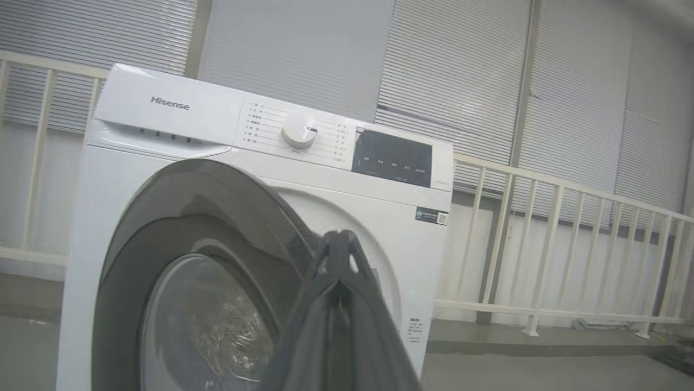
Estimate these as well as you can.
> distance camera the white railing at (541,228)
roughly 1.50 m
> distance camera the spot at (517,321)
roughly 1.59 m
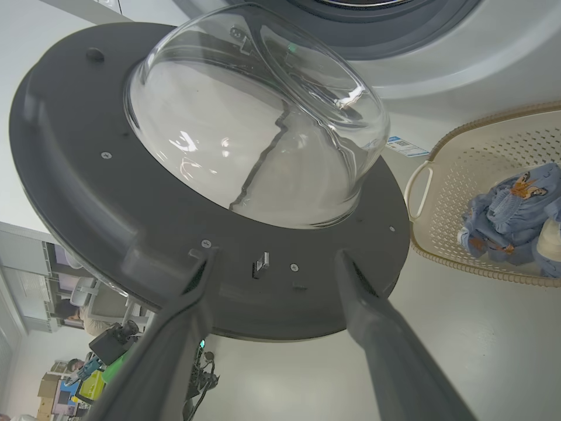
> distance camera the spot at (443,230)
roughly 0.48 m
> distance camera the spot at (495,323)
roughly 0.46 m
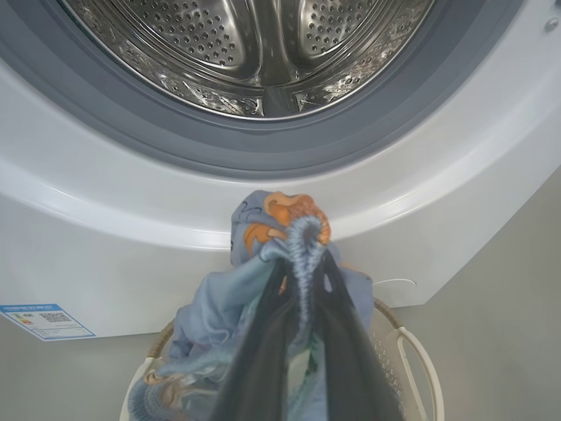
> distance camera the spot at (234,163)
roughly 0.23 m
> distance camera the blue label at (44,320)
roughly 0.35 m
